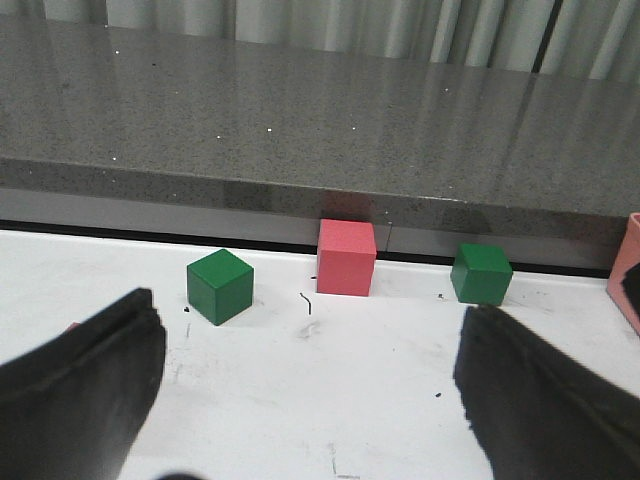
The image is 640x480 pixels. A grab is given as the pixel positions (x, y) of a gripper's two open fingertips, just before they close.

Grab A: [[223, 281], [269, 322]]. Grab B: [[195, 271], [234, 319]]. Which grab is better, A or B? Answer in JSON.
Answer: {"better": "B", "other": "finger_hits_object"}

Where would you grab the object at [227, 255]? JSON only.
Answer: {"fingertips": [[181, 280], [228, 320]]}

